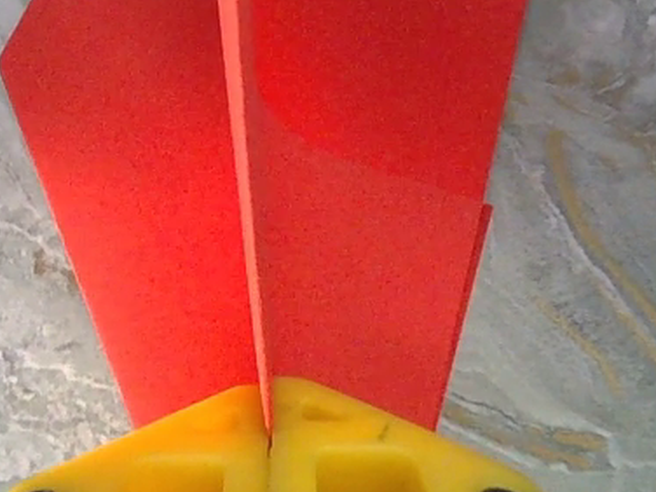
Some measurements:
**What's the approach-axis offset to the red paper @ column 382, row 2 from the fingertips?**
about 60 mm

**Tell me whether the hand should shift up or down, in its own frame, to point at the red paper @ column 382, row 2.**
up

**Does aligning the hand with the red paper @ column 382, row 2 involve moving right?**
yes

